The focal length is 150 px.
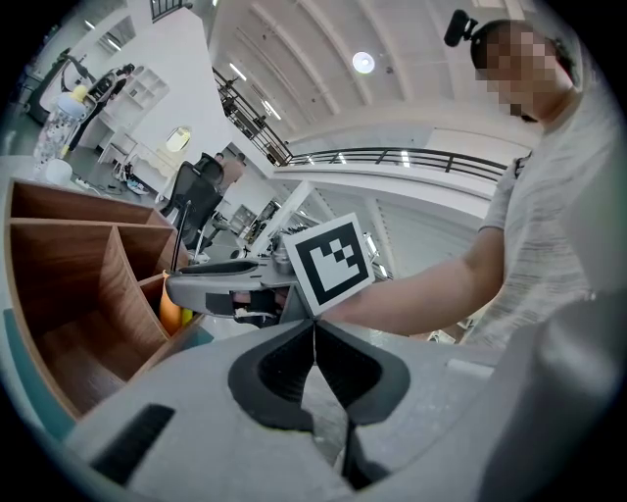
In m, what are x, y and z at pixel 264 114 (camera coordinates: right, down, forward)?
(-1.786, -4.873, 4.198)

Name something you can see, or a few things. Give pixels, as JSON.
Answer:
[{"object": "container", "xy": [73, 284]}, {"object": "orange handle", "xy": [169, 310]}]

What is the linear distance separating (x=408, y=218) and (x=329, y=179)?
1.71 meters

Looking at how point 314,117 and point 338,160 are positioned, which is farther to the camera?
point 314,117

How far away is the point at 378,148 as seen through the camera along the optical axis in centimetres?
272.4

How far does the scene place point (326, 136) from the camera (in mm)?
4265

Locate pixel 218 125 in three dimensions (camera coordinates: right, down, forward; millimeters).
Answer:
(-2101, -2719, 2429)

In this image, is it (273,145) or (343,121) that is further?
(273,145)

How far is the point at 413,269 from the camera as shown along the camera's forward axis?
3954 millimetres

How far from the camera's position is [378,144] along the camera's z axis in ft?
11.59

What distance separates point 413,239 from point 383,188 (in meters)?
1.62

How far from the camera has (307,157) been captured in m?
4.64

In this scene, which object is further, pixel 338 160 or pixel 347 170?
pixel 338 160

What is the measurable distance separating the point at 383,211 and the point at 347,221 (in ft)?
10.44

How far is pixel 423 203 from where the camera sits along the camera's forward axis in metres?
1.63

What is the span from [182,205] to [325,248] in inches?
57.44

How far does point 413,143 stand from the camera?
9.298 ft

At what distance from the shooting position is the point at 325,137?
14.170 ft
